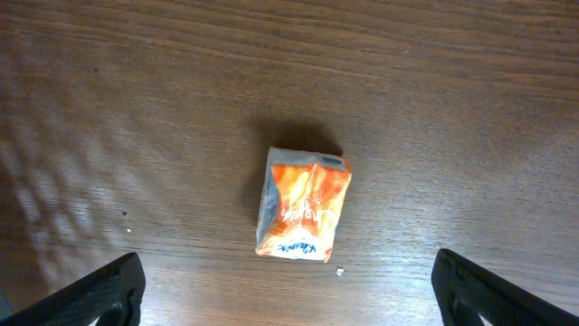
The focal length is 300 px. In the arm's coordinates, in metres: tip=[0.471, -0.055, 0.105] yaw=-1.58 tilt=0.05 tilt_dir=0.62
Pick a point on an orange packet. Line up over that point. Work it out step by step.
Orange packet: pixel (308, 177)
Going straight down, the gripper lands at: (294, 162)
Gap right in the image ≈ 0.009 m
Gap up in the image ≈ -0.008 m
Image right, in the arm's axes = (cos(yaw), sin(yaw)) = (cos(-1.58), sin(-1.58)) = (-0.009, -1.000)
Image up, in the arm's axes = (-sin(yaw), cos(yaw)) = (1.000, -0.009)
Move = gap right × image right + gap up × image up = 0.009 × (-0.009, -1.000) + (-0.008) × (1.000, -0.009) = (-0.008, -0.009) m
Target = tip + move = (0.471, -0.055) + (-0.008, -0.009) = (0.463, -0.064) m
Length of the move = √((-0.008)² + (-0.009)²) = 0.012 m
Lined up already (within 0.02 m)? 0.012 < 0.02, so yes
